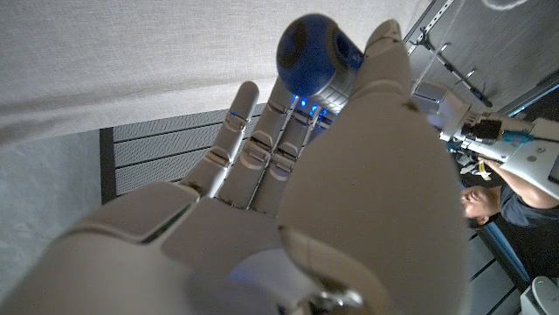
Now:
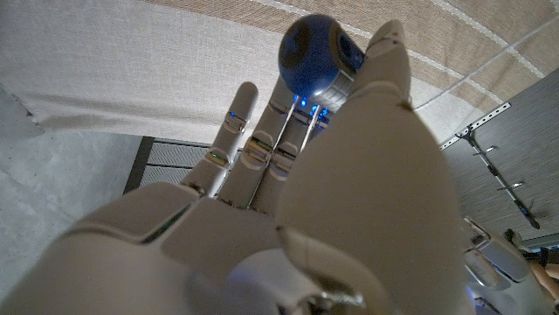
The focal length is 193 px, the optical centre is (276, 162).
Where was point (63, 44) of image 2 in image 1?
out of view
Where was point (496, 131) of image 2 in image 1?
[447, 29]
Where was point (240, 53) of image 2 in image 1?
out of view
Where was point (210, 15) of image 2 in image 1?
out of view
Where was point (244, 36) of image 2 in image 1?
out of view
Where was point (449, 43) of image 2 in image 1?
out of view
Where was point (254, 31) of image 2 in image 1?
out of view
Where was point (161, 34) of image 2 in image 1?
out of view
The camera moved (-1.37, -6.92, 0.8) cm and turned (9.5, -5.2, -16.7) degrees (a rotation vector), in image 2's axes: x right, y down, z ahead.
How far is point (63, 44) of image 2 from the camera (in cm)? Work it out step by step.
Same point in image 1: out of view, so can't triangulate
Estimated depth ≈ 45.3 cm
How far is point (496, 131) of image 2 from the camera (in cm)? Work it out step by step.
Same point in image 1: (447, 29)
Lens distortion: small, but non-square pixels can throw off triangulation
Estimated depth ≈ 174.1 cm
